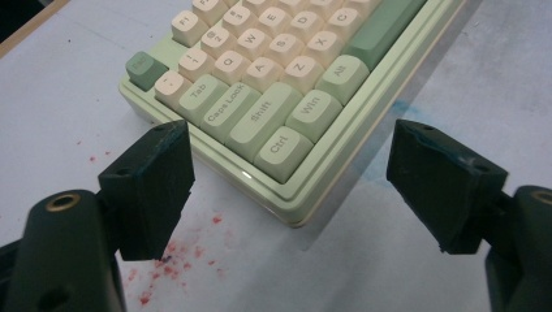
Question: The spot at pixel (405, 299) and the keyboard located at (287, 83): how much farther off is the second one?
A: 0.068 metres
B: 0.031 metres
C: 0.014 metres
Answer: B

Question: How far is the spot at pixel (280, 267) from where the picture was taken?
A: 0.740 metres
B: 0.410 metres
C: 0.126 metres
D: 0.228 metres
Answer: C

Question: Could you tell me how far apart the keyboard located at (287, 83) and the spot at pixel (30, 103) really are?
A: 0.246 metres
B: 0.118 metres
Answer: A

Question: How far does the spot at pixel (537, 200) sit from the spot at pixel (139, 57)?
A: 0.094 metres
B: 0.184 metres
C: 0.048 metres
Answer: B

